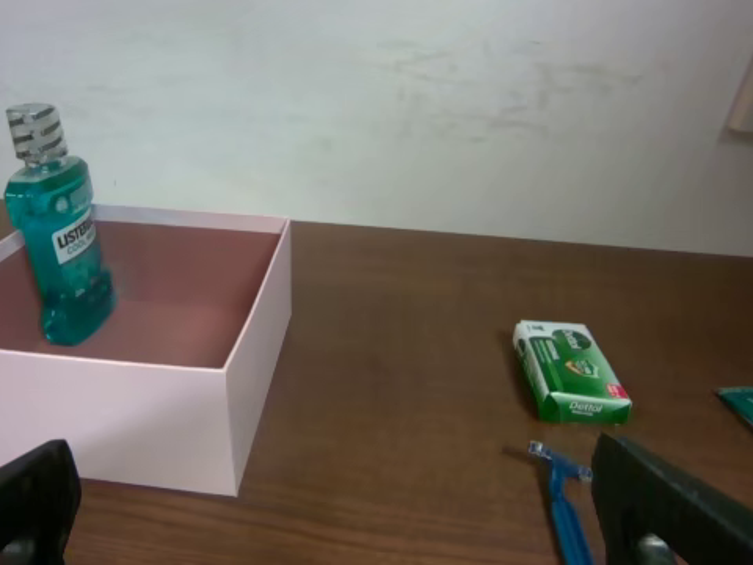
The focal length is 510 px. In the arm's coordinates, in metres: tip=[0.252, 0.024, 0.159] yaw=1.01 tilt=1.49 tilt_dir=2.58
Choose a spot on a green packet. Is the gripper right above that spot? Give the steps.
Green packet: pixel (579, 391)
Spot straight below the gripper: below the picture
Gap right in the picture ≈ 0.173 m
Gap up in the picture ≈ 0.193 m
Picture right, in the arm's axes = (cos(yaw), sin(yaw)) = (cos(1.01), sin(1.01)) = (0.532, 0.847)
Picture up, in the arm's axes = (-sin(yaw), cos(yaw)) = (-0.847, 0.532)
Move = gap right × picture right + gap up × picture up = 0.173 × (0.532, 0.847) + 0.193 × (-0.847, 0.532) = (-0.071, 0.249) m
New position = tip + move = (0.252, 0.024) + (-0.071, 0.249) = (0.181, 0.273) m
Distance to move = √((-0.071)² + 0.249²) = 0.259 m
Lined up (within 0.02 m)? 0.259 ≥ 0.02, so no
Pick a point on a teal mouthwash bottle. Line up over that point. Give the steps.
Teal mouthwash bottle: pixel (49, 189)
Spot straight below the gripper: below the picture
Gap right in the picture ≈ -0.184 m
Gap up in the picture ≈ 0.260 m
Picture right, in the arm's axes = (cos(yaw), sin(yaw)) = (cos(1.01), sin(1.01)) = (0.532, 0.847)
Picture up, in the arm's axes = (-sin(yaw), cos(yaw)) = (-0.847, 0.532)
Move = gap right × picture right + gap up × picture up = -0.184 × (0.532, 0.847) + 0.260 × (-0.847, 0.532) = (-0.318, -0.018) m
New position = tip + move = (0.252, 0.024) + (-0.318, -0.018) = (-0.066, 0.006) m
Distance to move = √((-0.318)² + (-0.018)²) = 0.319 m
Already lined up (within 0.02 m)? 0.319 ≥ 0.02, so no
